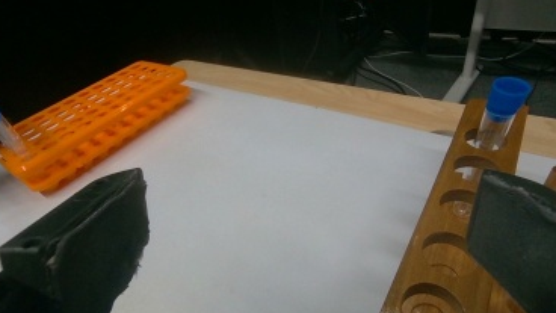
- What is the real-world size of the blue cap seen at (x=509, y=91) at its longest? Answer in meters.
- 0.021 meters.
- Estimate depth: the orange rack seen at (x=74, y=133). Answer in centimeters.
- 38.0 centimeters.
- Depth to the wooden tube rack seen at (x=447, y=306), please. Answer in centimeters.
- 13.0 centimeters.
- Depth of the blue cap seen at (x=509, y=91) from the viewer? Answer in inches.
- 6.4 inches.
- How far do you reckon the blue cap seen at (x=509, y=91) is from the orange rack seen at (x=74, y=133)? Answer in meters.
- 0.411 meters.
